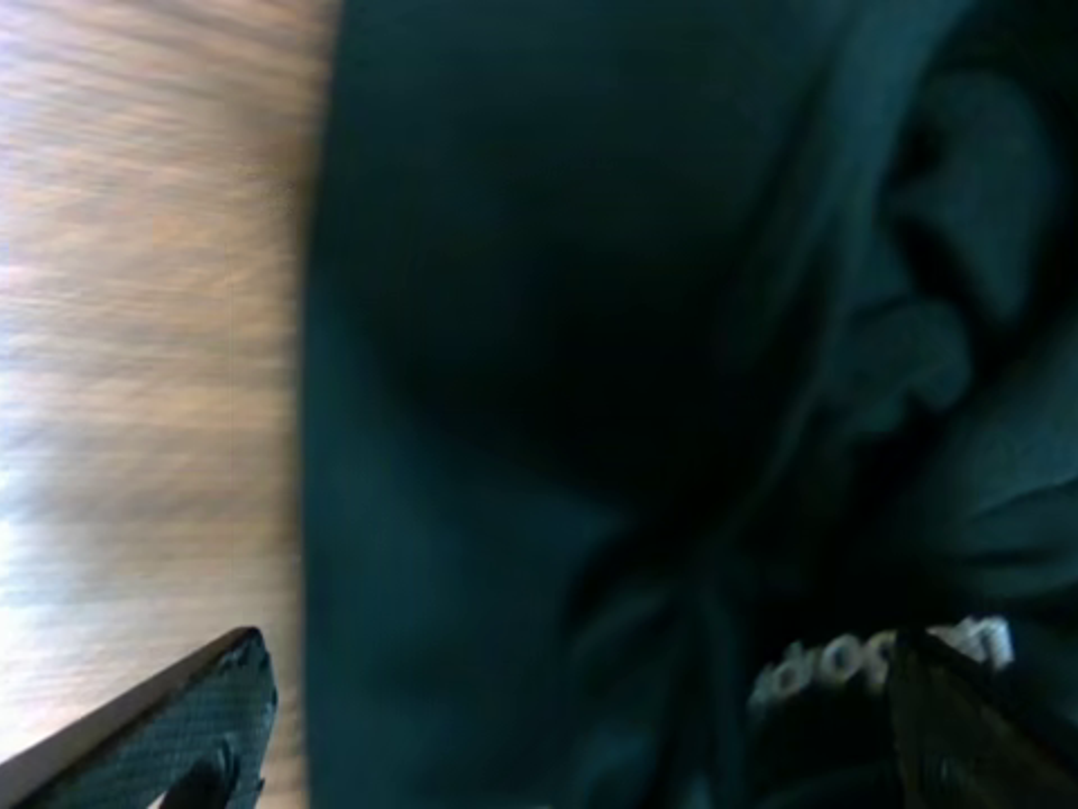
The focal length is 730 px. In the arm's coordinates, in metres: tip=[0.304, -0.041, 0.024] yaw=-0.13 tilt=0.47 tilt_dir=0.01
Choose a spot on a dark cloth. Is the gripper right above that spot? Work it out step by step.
Dark cloth: at (766, 338)
Spot straight below the gripper: (488, 531)
Error right in the picture ≈ 0.053 m
Error up in the picture ≈ 0.029 m
Picture right, in the arm's axes = (cos(yaw), sin(yaw)) = (cos(-0.13), sin(-0.13)) = (0.992, -0.130)
Picture up, in the arm's axes = (-sin(yaw), cos(yaw)) = (0.130, 0.992)
Move = error right × picture right + error up × picture up = 0.053 × (0.992, -0.130) + 0.029 × (0.130, 0.992) = (0.056, 0.022) m
Goal = tip + move = (0.304, -0.041) + (0.056, 0.022) = (0.360, -0.019) m
Length of the move = √(0.056² + 0.022²) = 0.060 m
Lined up (within 0.02 m)? 0.060 ≥ 0.02, so no
